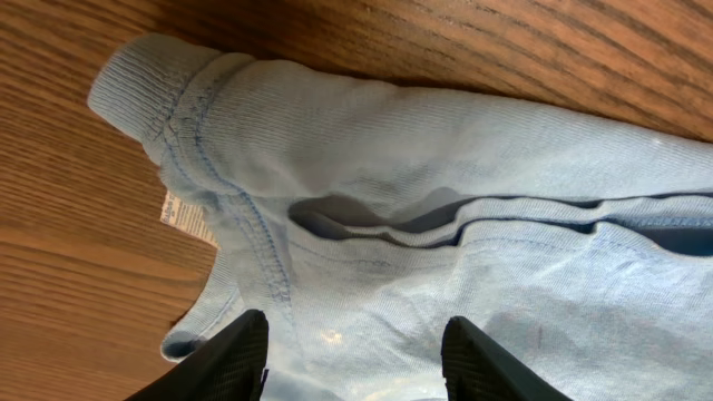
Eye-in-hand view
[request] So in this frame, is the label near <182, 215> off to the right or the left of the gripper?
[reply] left
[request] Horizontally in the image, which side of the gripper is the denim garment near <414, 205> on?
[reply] right
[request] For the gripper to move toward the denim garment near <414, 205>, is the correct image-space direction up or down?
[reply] up
